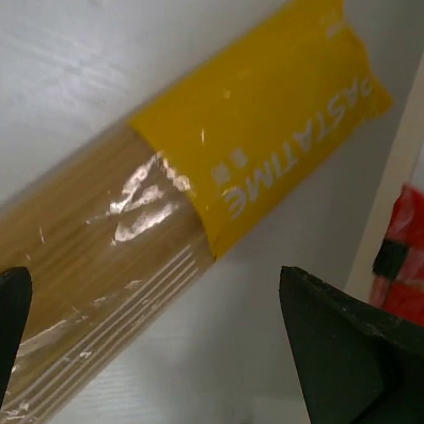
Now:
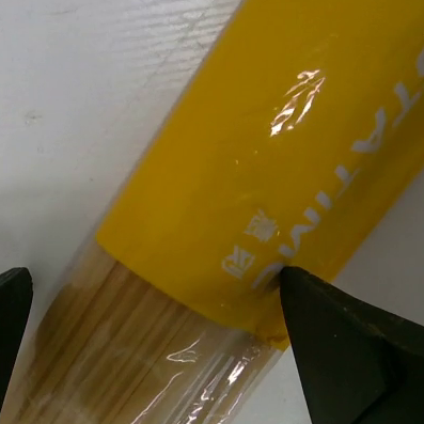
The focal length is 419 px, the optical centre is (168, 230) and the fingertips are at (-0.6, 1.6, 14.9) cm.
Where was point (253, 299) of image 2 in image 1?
[221, 209]
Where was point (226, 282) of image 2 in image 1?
[210, 184]
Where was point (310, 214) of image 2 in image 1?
[266, 166]
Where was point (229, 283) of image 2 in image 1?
[212, 185]
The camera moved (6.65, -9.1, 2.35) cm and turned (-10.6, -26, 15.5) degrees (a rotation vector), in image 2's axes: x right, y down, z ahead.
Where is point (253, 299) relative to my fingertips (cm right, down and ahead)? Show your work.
Same point in image 1: (221, 209)
Lens distortion: small
Corrected for the turn = (221, 209) rotated by (10.6, 26, -15.5) degrees = (424, 72)
Disparity in y = 72 - 299 = -227 px
Pixels from centre = 72 - 230 = -158 px
Depth = (focal length · move down - pixels from centre · move ahead) / disparity = (419 · (-9.1) - (-158) · 2.35) / (-227) = (-3812.9 - (-371.3)) / (-227) = -3441.6 / (-227) = 15.2 cm
Right of the camera = (x - centre x) · depth / focal length = (253 - 168) · 15.2 / 419 = 3.1 cm
Down from the camera = (y - centre y) · depth / focal length = (299 - 230) · 15.2 / 419 = 2.5 cm
From the fingertips = (right, down, depth) - fingertips = (3.1, 2.5, 15.2) - (-0.6, 1.6, 14.9) = (3.7, 0.9, 0.3) cm
Would closing now pinch that exact spot? maybe
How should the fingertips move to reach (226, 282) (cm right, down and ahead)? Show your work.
Same point in image 1: (210, 184)
Lens distortion: small
Corrected for the turn = (210, 184) rotated by (10.6, 26, -15.5) degrees = (402, 47)
Disparity in y = 47 - 282 = -235 px
Pixels from centre = 47 - 230 = -183 px
Depth = (focal length · move down - pixels from centre · move ahead) / disparity = (419 · (-9.1) - (-183) · 2.35) / (-235) = (-3812.9 - (-430.05)) / (-235) = -3382.85 / (-235) = 14.4 cm
Right of the camera = (x - centre x) · depth / focal length = (226 - 168) · 14.4 / 419 = 2.0 cm
Down from the camera = (y - centre y) · depth / focal length = (282 - 230) · 14.4 / 419 = 1.8 cm
From the fingertips = (right, down, depth) - fingertips = (2.0, 1.8, 14.4) - (-0.6, 1.6, 14.9) = (2.6, 0.2, -0.5) cm
Would closing now pinch that exact spot? maybe
